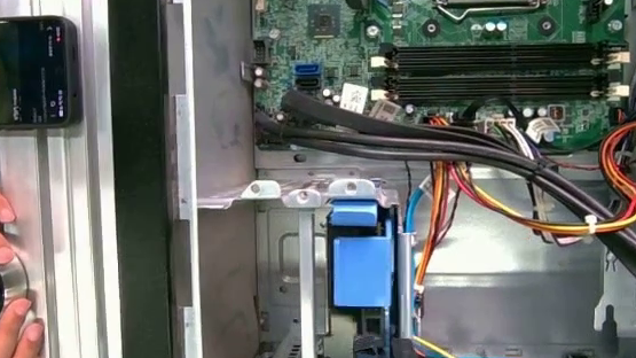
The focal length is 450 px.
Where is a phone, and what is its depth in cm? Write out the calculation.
Pixel: (31, 75)
Edge pixels: (32, 17), (36, 127)
Size in the image = √((36 − 32)² + (127 − 17)²) = 110 px
Actual size ≈ 7.9 cm
Distance = focal length × actual size ÷ size in the image = 450 × 7.9 ÷ 110 = 32.3 cm
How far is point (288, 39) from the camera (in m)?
0.307
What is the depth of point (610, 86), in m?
0.283
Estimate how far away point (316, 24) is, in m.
0.305
